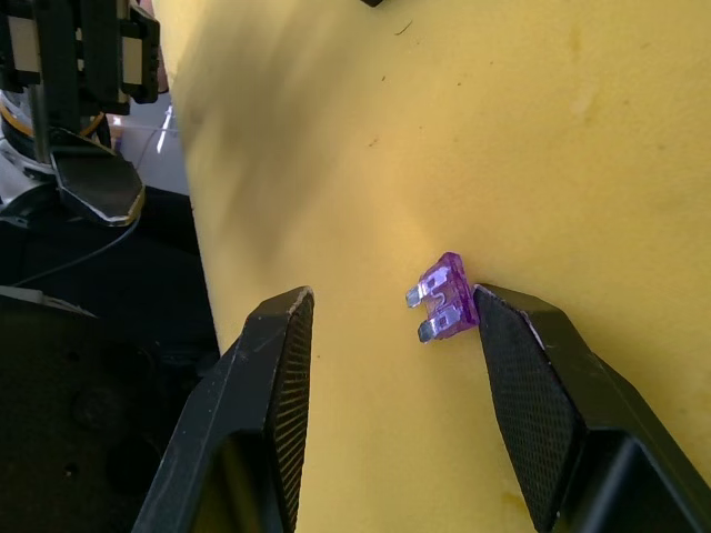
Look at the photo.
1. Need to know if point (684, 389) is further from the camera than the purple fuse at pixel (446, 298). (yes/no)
no
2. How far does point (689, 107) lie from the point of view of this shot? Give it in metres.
~0.071 m
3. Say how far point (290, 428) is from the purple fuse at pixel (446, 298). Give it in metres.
~0.053 m
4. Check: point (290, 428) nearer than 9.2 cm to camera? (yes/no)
yes
